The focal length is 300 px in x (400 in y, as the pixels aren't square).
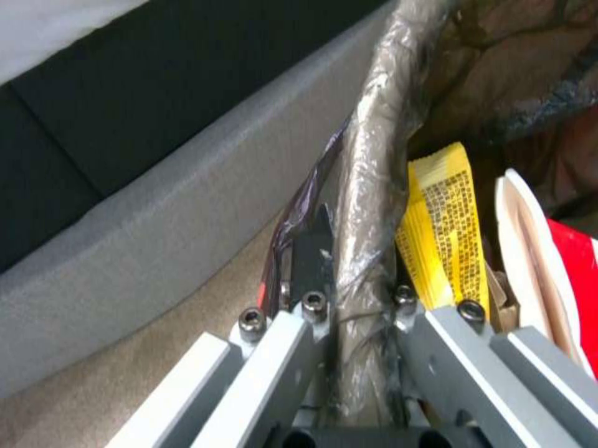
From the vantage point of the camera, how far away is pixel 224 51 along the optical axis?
0.316 metres

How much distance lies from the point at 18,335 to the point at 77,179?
0.183 meters

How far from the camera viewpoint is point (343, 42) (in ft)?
1.265

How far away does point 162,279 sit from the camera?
0.422 meters

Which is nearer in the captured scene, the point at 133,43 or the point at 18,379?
the point at 133,43

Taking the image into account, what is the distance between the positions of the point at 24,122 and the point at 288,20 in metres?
0.262

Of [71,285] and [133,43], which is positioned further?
[71,285]

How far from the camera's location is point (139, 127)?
0.314 metres

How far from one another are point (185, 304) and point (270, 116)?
0.260 meters

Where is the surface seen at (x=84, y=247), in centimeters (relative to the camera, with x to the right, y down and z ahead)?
(-23.5, 1.7, 33.3)

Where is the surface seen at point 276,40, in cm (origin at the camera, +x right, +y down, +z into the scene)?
(-2.3, -15.8, 34.0)

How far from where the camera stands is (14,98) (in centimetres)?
24.7

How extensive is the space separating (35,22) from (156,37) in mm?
86

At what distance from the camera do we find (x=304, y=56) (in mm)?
373

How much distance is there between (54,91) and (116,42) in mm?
61

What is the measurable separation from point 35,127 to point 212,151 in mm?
161

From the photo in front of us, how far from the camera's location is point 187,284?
1.498 feet

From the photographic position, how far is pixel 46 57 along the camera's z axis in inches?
9.46

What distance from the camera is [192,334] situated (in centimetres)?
45.7

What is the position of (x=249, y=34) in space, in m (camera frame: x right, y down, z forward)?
(-0.050, -0.153, 0.320)

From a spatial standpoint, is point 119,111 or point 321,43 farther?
point 321,43
